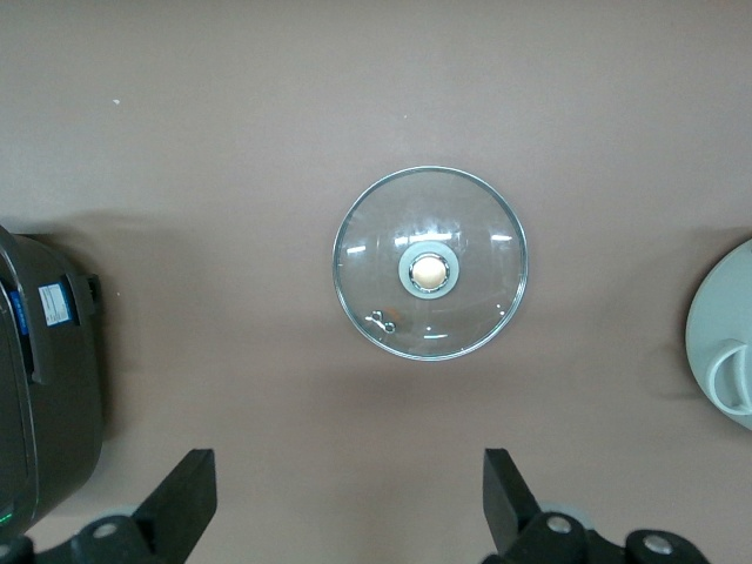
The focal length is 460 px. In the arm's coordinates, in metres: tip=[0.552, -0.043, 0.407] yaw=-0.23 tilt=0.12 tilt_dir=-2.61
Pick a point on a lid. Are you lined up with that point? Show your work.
Lid: at (431, 249)
Spot straight below the gripper: (400, 284)
Offset right in the picture ≈ 0.037 m
Offset up in the picture ≈ 0.039 m
Picture right, in the arm's axes = (cos(yaw), sin(yaw)) = (cos(-0.23), sin(-0.23)) = (0.974, -0.228)
Picture up, in the arm's axes = (-sin(yaw), cos(yaw)) = (0.228, 0.974)
Move = offset right × picture right + offset up × picture up = 0.037 × (0.974, -0.228) + 0.039 × (0.228, 0.974) = (0.045, 0.030) m
Target = tip + move = (0.552, -0.043) + (0.045, 0.030) = (0.597, -0.013) m
Distance to move = √(0.045² + 0.030²) = 0.054 m
Lined up (within 0.02 m)? 0.054 ≥ 0.02, so no
